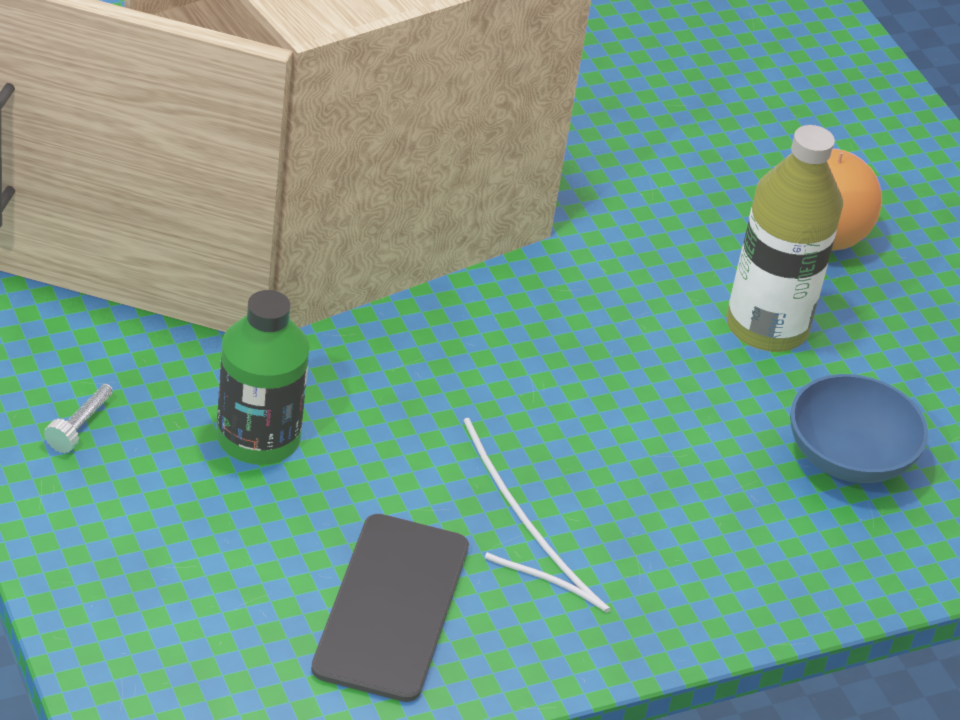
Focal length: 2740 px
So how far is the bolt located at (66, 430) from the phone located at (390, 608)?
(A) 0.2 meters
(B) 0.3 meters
(B) 0.3 meters
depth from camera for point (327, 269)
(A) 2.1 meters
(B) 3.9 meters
(A) 2.1 meters
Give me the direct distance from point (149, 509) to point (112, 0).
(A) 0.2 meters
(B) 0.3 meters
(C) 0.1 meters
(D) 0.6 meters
(D) 0.6 meters
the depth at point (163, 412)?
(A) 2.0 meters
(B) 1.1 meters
(A) 2.0 meters
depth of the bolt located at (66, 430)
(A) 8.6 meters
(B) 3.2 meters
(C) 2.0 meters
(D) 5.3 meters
(C) 2.0 meters
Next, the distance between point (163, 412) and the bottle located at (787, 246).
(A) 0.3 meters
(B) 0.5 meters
(B) 0.5 meters
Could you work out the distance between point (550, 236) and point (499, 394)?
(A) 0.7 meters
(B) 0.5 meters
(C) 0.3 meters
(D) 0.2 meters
(D) 0.2 meters
